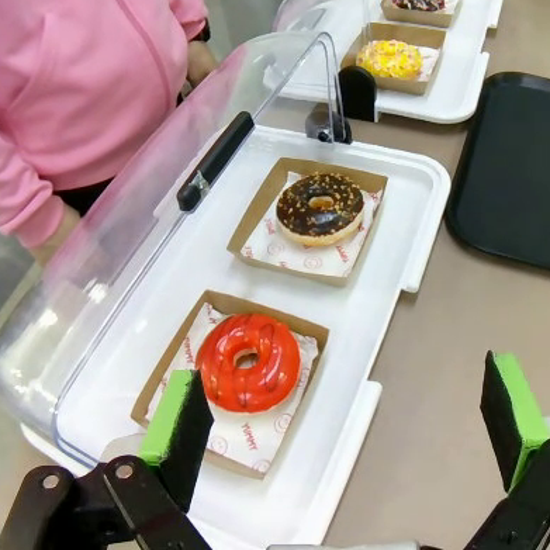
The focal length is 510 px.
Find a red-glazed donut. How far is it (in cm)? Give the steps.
Location: (259, 387)
Edges: (196, 363), (300, 363)
Size in the image = 300 - 196 = 104 px
True size: about 9.0 cm
Depth = focal length * true size / size in the image = 510 * 9.0 / 104 = 44.1 cm
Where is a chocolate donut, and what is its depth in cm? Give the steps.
Location: (322, 206)
Edges: (276, 209), (363, 209)
Size in the image = 363 - 276 = 87 px
True size: about 9.3 cm
Depth = focal length * true size / size in the image = 510 * 9.3 / 87 = 54.5 cm
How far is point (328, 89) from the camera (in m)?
0.543
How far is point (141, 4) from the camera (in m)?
0.556
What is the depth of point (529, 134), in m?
0.622
